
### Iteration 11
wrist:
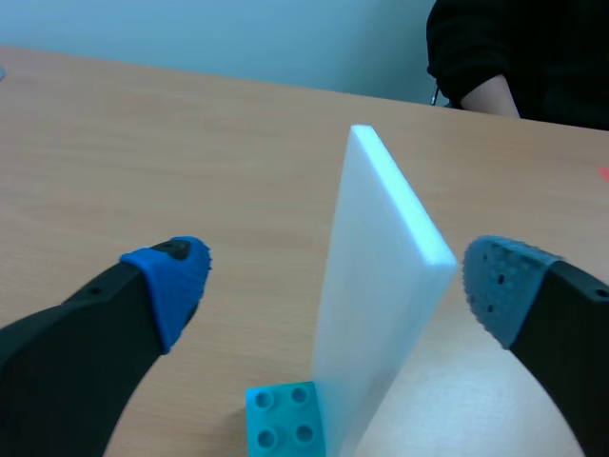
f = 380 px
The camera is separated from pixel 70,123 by 35.1 cm.
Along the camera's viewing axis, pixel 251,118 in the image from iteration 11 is 38.9 cm out.

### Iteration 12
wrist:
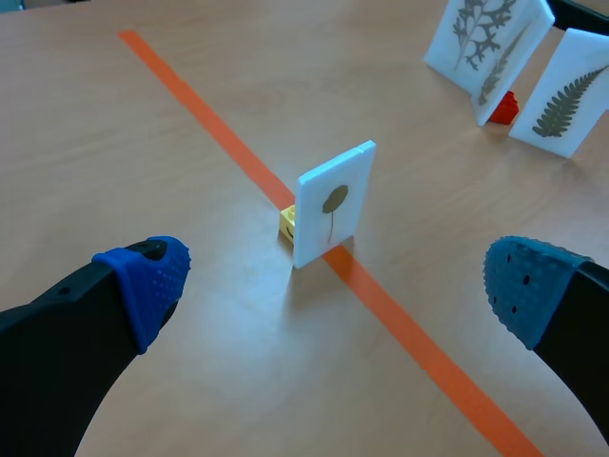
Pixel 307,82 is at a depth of 39.7 cm.
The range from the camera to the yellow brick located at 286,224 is 26.5 cm.
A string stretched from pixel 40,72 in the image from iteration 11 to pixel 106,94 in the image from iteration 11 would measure 9.5 cm.
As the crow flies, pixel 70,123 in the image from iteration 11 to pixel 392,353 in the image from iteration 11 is 38.5 cm.
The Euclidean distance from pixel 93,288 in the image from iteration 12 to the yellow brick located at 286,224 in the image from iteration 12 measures 19.2 cm.
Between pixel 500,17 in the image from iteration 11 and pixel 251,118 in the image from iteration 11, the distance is 42.5 cm.
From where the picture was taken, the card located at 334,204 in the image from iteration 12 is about 22.9 cm away.
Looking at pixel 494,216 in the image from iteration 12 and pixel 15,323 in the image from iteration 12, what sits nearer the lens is pixel 15,323 in the image from iteration 12.
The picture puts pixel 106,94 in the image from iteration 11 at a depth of 39.8 cm.
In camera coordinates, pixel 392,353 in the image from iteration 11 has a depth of 8.7 cm.
